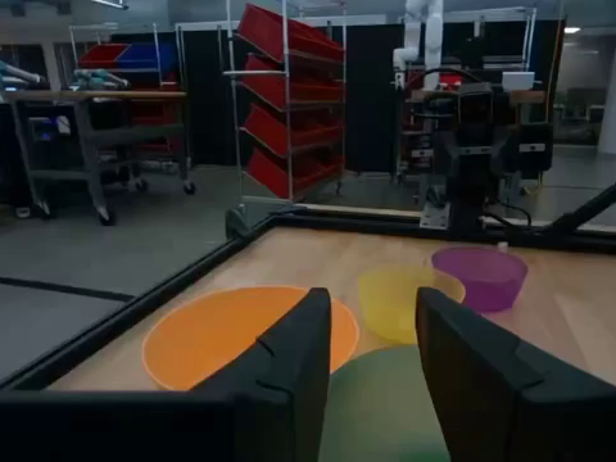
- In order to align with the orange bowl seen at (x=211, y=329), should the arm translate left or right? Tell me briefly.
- left
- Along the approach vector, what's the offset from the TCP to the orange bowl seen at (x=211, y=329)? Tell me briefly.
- 0.241 m or so.
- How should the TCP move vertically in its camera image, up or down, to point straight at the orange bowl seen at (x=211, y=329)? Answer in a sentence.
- Shift down.
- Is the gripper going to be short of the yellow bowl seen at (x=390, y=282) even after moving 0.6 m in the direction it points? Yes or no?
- No
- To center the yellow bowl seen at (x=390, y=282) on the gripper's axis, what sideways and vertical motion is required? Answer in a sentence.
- It's 0.050 m to the right and 0.176 m down.
